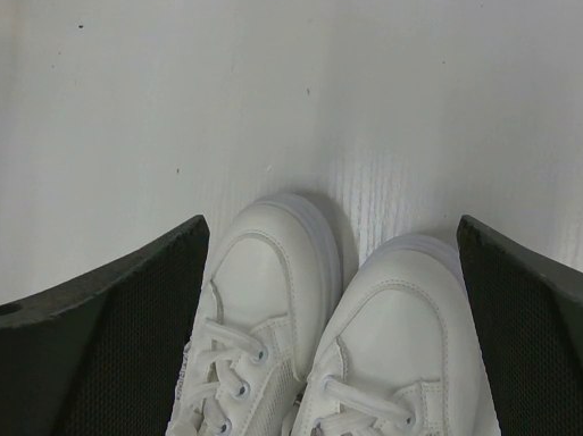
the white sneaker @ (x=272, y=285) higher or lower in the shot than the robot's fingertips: lower
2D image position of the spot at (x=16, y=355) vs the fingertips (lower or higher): lower
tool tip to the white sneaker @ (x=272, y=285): 105 millimetres
